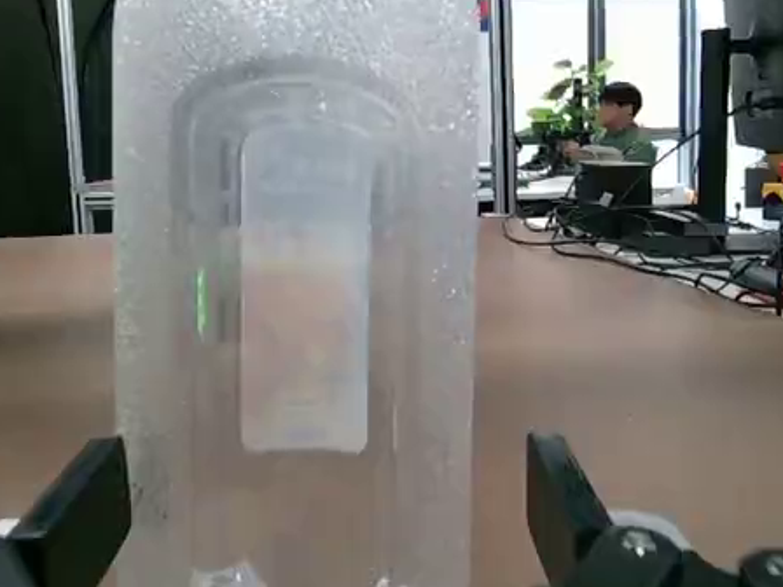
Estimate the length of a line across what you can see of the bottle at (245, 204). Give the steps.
Physical size ≈ 7.5 cm
Opposite edges: (117, 204), (474, 204)
Apparent size = 474 − 117 = 357 px
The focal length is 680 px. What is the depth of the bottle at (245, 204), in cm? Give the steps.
Depth = focal length × physical size / apparent size = 680 × 7.5 / 357 = 14.3 cm
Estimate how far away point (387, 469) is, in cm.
14.9
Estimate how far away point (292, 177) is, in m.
0.141
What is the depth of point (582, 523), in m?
0.107
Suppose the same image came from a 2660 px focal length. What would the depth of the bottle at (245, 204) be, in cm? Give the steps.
Depth = focal length × physical size / apparent size = 2660 × 7.5 / 357 = 55.9 cm
